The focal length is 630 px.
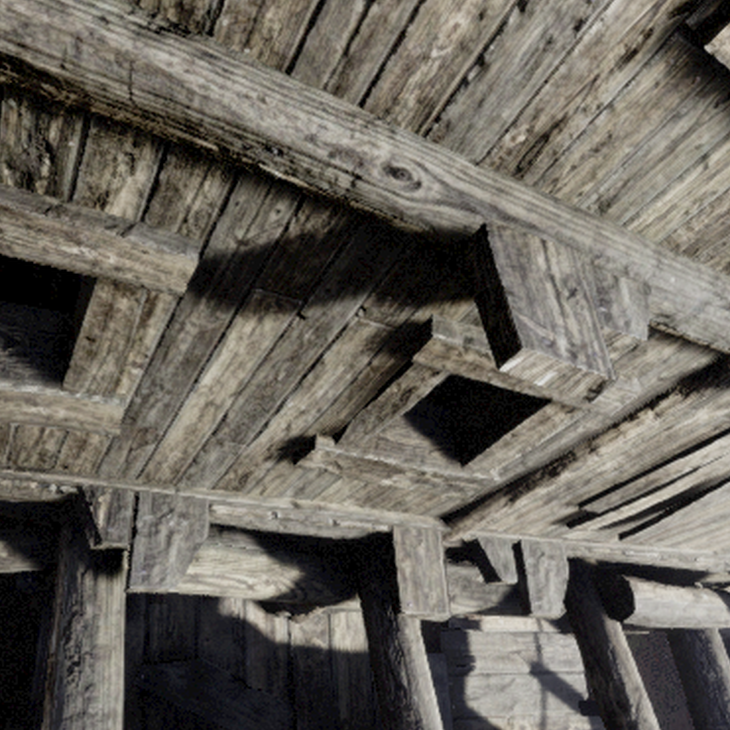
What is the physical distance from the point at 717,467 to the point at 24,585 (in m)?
6.02

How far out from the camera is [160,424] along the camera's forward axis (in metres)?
3.28

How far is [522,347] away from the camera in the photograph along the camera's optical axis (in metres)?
1.91

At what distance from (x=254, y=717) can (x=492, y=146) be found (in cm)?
622

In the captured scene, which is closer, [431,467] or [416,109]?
[416,109]

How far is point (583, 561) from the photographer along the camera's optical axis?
601cm

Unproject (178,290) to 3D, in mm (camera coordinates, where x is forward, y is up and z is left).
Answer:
(2341, 279, 714)

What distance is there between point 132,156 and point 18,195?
40 centimetres

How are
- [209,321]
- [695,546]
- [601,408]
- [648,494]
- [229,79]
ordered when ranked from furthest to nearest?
[695,546]
[648,494]
[601,408]
[209,321]
[229,79]

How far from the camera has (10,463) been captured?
3431mm

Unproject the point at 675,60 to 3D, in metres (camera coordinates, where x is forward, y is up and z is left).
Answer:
(1.97, 0.89, -0.90)

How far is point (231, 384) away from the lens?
3.07 meters

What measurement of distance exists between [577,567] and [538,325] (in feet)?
15.3

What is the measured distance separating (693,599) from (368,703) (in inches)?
142

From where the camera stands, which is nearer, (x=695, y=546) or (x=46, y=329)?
(x=46, y=329)

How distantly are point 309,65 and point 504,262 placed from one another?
86 centimetres

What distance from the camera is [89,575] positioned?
365 centimetres

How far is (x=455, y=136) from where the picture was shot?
2.06 metres

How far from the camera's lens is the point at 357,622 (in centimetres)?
744

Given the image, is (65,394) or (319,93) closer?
(319,93)

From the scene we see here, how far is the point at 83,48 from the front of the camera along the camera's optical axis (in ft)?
5.05

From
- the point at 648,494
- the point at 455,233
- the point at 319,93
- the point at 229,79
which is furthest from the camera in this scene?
the point at 648,494

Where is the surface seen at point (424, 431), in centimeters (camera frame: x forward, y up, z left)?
(406, -44, -36)
